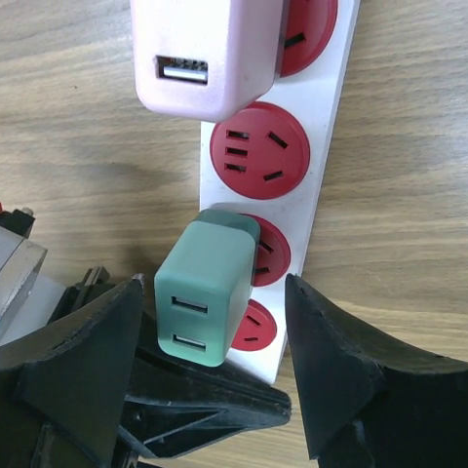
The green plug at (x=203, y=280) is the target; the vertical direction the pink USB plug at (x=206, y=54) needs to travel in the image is down.
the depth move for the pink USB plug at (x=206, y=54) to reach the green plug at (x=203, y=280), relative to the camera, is farther
